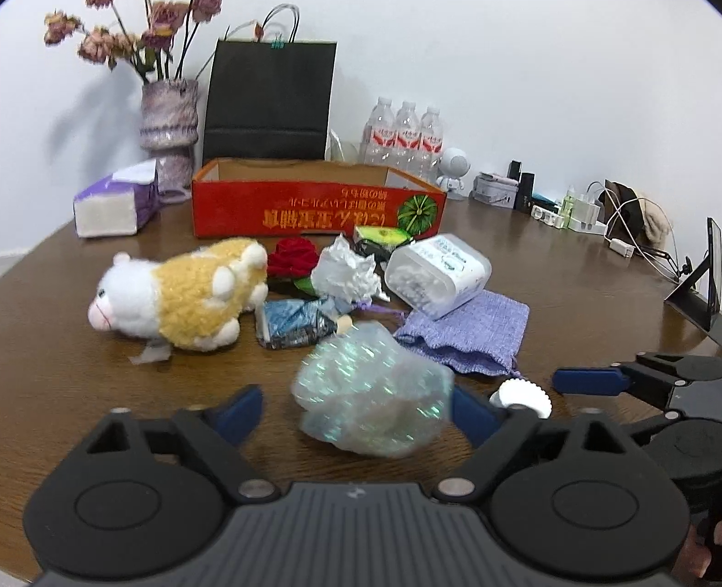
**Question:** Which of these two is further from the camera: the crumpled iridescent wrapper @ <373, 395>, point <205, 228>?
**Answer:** Probably point <205, 228>.

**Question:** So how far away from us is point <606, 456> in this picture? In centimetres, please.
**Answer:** The camera is 5.7 centimetres from point <606, 456>.

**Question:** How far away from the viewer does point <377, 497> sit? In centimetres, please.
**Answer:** Depth: 5.6 centimetres.

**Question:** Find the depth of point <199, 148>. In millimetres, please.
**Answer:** Estimated at 671 millimetres.

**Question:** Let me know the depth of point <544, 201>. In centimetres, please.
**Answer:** About 88.5 centimetres.

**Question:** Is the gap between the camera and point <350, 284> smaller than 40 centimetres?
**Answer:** Yep

